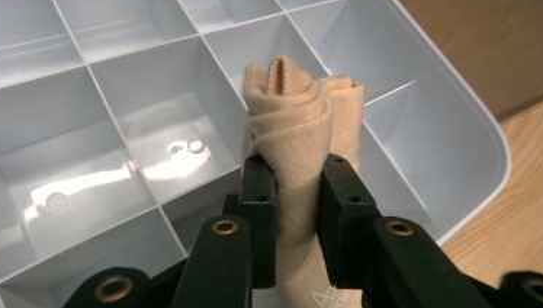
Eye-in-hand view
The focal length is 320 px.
How far does the spot at (366,69) sit from the spot at (22,241)? Report lengths in cm.
around 24.3 cm
How far does the spot at (83,234) sit from the spot at (490,278)? Report lengths in cm.
around 28.0 cm
How far does the spot at (370,224) sit from the spot at (113,252)? Report lengths in cm.
around 14.1 cm
For this image, determine the depth of the spot at (389,166). Report lengths in cm.
around 18.3 cm
Looking at this photo, is the spot at (370,224) farther from the camera than the spot at (22,241)? Answer yes or no.
no
distance from camera to the spot at (113,252)? Report lengths in cm.
around 16.1 cm
camera to the spot at (83,234) distance pls
Report lengths in cm.
around 16.9 cm
